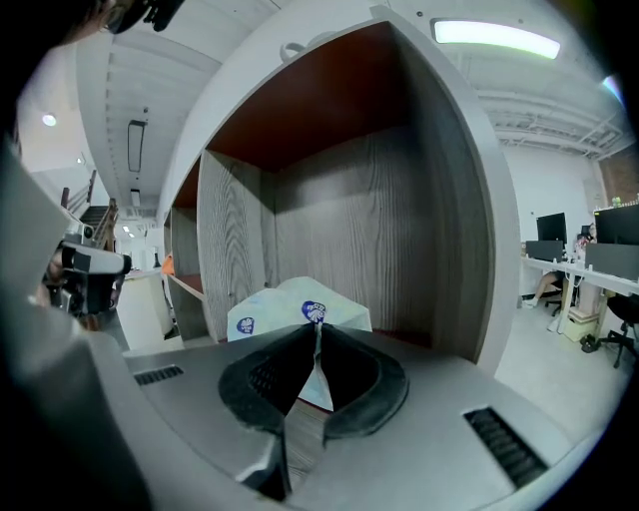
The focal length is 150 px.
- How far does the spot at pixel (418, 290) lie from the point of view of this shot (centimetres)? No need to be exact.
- 15 centimetres
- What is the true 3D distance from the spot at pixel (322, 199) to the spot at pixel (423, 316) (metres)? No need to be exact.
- 0.20 metres
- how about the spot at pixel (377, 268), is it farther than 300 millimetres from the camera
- No
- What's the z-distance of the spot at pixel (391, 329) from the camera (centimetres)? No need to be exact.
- 17 centimetres
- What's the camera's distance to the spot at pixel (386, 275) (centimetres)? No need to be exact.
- 17 centimetres
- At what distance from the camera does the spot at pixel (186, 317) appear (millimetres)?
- 536 millimetres
